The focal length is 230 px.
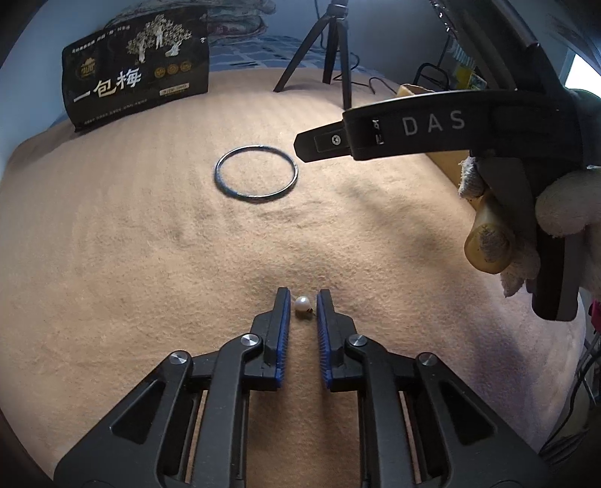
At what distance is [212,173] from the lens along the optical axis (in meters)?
0.177

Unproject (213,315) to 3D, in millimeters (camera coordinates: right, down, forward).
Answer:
(-48, 43, 114)

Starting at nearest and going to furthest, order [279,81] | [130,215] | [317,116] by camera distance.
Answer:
[130,215] < [317,116] < [279,81]

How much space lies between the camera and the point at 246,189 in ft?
0.561

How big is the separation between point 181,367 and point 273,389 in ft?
0.105

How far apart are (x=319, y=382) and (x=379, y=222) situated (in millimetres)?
122

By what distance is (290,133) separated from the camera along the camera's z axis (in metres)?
0.229

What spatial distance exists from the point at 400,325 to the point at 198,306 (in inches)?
4.69

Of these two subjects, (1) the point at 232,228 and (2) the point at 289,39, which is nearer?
(1) the point at 232,228

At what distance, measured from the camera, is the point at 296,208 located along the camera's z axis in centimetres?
16.7

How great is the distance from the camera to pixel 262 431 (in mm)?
82

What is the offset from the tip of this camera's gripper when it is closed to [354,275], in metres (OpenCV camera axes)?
(0.033, -0.010, 0.010)

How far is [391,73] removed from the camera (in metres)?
1.557

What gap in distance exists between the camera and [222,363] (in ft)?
0.214

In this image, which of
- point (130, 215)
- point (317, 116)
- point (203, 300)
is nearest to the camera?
point (203, 300)

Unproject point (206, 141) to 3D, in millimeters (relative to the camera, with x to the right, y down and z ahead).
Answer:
(-95, -96, 204)

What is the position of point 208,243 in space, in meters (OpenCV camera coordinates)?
(-0.059, 0.004, 0.139)

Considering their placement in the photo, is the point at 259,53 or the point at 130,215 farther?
the point at 259,53

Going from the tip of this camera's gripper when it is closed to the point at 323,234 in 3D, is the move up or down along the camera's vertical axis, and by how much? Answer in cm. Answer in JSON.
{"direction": "up", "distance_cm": 3.7}

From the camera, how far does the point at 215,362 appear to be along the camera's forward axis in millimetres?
67

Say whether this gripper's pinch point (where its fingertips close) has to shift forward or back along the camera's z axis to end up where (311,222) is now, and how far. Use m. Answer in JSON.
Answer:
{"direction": "forward", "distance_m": 0.031}

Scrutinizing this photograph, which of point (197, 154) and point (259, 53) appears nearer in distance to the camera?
point (197, 154)

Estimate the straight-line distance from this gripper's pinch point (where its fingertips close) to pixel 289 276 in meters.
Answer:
0.014

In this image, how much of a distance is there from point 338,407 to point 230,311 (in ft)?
0.255

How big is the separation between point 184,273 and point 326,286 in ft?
0.279

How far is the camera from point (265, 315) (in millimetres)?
100

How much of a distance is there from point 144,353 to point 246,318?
0.209 ft
